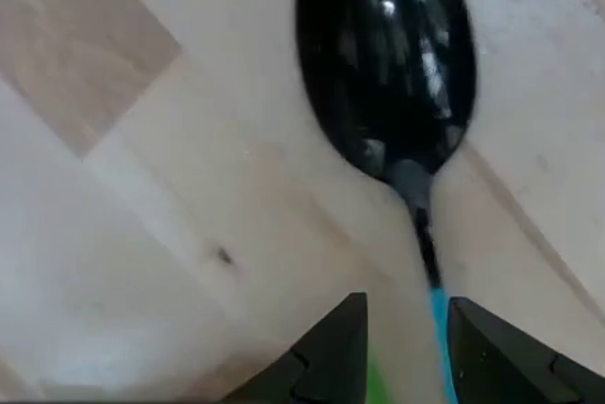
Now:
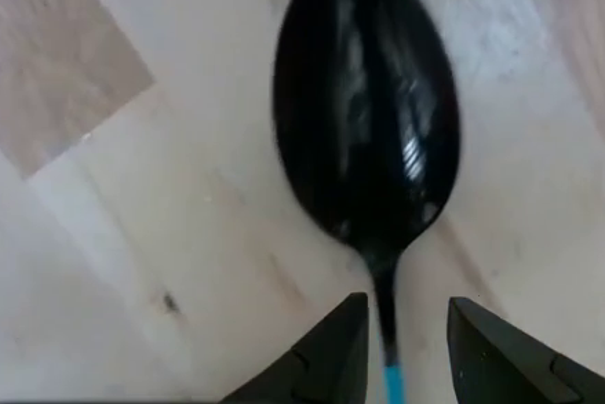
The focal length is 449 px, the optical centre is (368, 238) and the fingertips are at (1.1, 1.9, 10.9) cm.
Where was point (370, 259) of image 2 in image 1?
[403, 192]
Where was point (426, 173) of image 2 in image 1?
[447, 90]
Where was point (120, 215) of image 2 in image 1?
[169, 181]
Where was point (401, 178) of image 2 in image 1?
[425, 95]
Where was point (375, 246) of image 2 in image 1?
[407, 178]
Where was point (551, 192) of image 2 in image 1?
[571, 101]
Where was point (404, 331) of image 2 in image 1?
[444, 256]
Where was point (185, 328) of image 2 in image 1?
[240, 278]
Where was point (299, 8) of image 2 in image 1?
out of view
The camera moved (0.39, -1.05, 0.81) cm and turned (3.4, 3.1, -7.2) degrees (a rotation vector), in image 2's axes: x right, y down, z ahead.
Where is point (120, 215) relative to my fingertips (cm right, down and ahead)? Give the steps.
Same point in image 1: (169, 181)
Lens distortion: small
With the camera's turn undone = (169, 181) rotated by (-3.4, -3.1, 7.2) degrees = (148, 180)
Disparity in y = 180 − 215 = -35 px
Pixels from centre = 180 − 238 = -58 px
Depth = (focal length × move down − pixels from centre × move ahead) ÷ disparity = (449 × (-1.05) − (-58) × 0.81) ÷ (-35) = (-471.45 − (-46.98)) ÷ (-35) = -424.47 ÷ (-35) = 12.1 cm
Right of the camera = (x − centre x) × depth ÷ focal length = (120 − 368) × 12.1 ÷ 449 = -6.7 cm
Down from the camera = (y − centre y) × depth ÷ focal length = (215 − 238) × 12.1 ÷ 449 = -0.6 cm
Offset = (right, down, depth) − fingertips = (-6.7, -0.6, 12.1) − (1.1, 1.9, 10.9) = (-7.8, -2.5, 1.2) cm
Is that point where the fingertips would close? no
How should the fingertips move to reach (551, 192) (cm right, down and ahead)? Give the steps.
Same point in image 1: (571, 101)
Lens distortion: small
With the camera's turn undone = (571, 101) rotated by (-3.4, -3.1, 7.2) degrees = (553, 156)
Disparity in y = 156 − 192 = -36 px
Pixels from centre = 156 − 238 = -82 px
Depth = (focal length × move down − pixels from centre × move ahead) ÷ disparity = (449 × (-1.05) − (-82) × 0.81) ÷ (-36) = (-471.45 − (-66.42)) ÷ (-36) = -405.03 ÷ (-36) = 11.3 cm
Right of the camera = (x − centre x) × depth ÷ focal length = (551 − 368) × 11.3 ÷ 449 = 4.6 cm
Down from the camera = (y − centre y) × depth ÷ focal length = (192 − 238) × 11.3 ÷ 449 = -1.2 cm
Offset = (right, down, depth) − fingertips = (4.6, -1.2, 11.3) − (1.1, 1.9, 10.9) = (3.5, -3.1, 0.4) cm
Is that point where the fingertips would close? no
